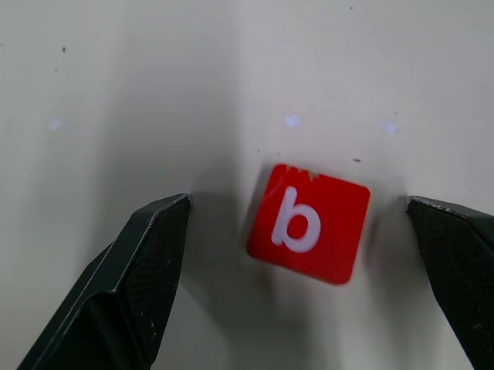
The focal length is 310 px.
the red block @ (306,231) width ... 3 cm
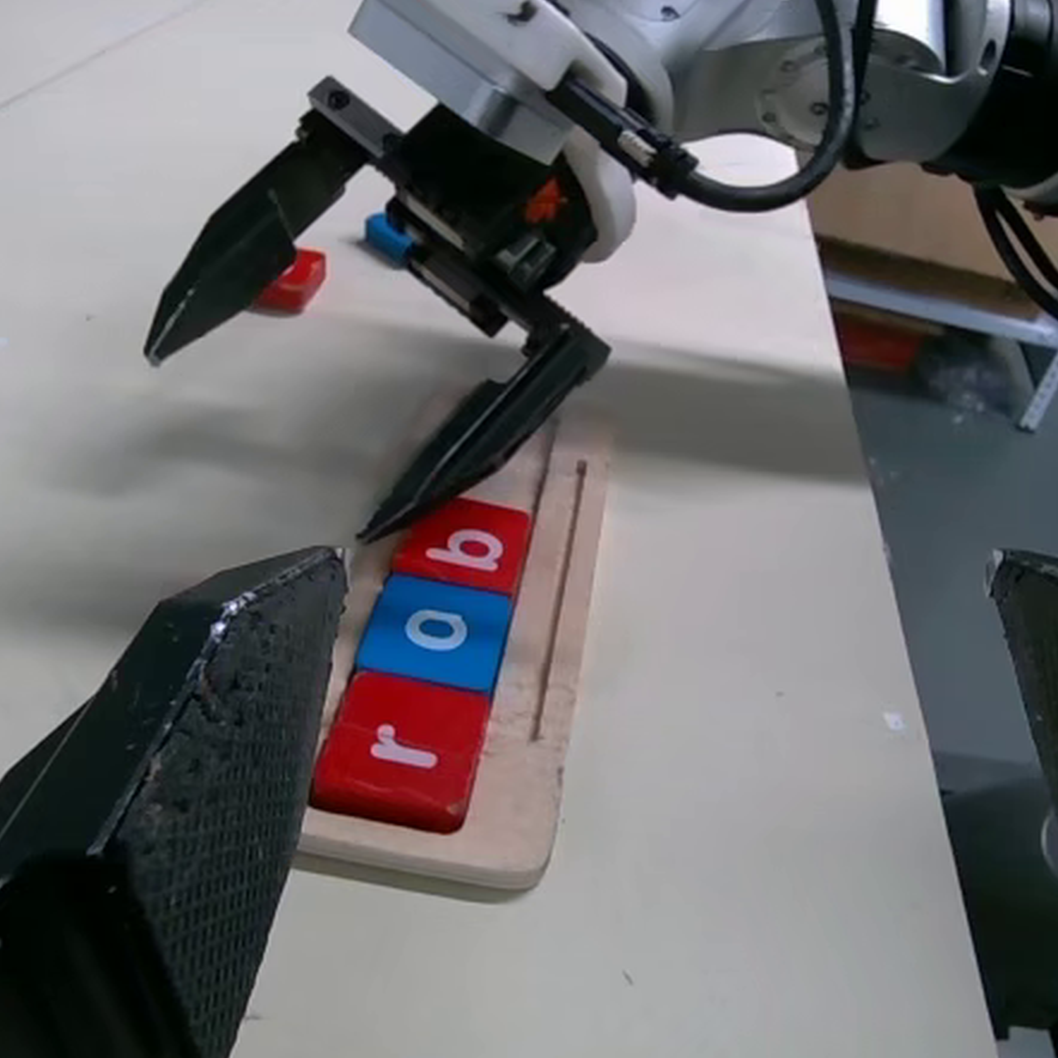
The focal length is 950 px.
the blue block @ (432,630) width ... 3 cm
